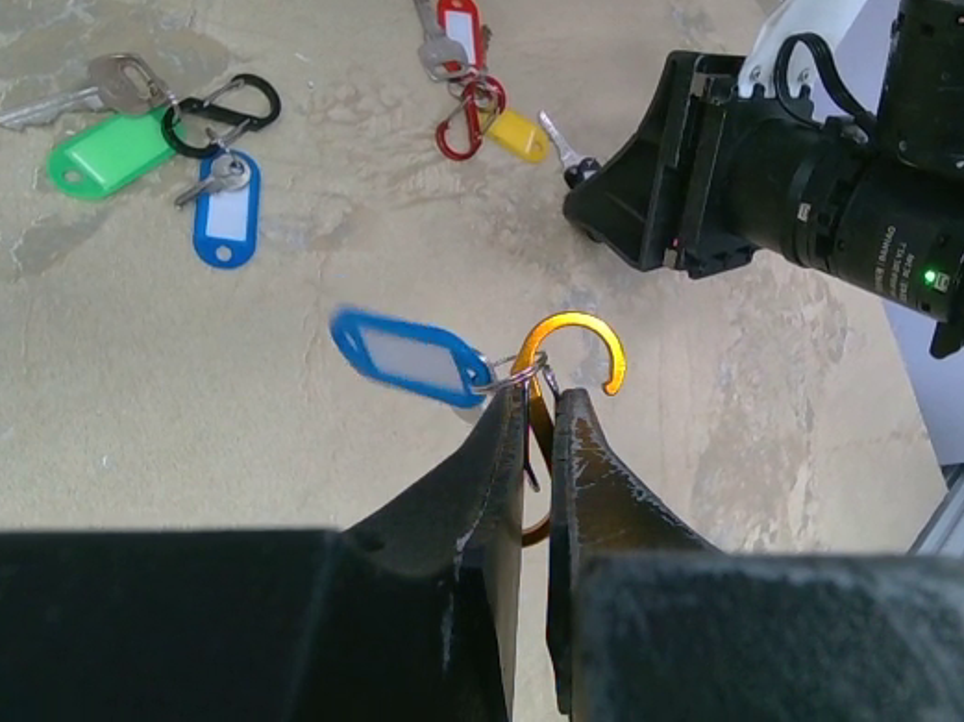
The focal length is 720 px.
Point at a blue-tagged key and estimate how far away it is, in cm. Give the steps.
Location: (420, 360)
Opposite edges: (399, 388), (420, 325)
Size in the image = √((420 − 399)² + (388 − 325)²) = 66 px
Actual size ≈ 2.9 cm
Distance from the camera = focal length × actual size / size in the image = 720 × 2.9 / 66 = 31.6 cm
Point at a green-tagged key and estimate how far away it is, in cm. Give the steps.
Location: (91, 165)
Opposite edges: (58, 184), (160, 127)
Size in the image = √((160 − 58)² + (184 − 127)²) = 117 px
Actual size ≈ 3.9 cm
Distance from the camera = focal length × actual size / size in the image = 720 × 3.9 / 117 = 24.0 cm
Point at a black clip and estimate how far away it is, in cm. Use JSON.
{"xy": [208, 106], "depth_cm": 27.9}
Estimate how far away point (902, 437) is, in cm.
60.6
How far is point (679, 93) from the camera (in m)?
0.30
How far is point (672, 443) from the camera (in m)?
0.42
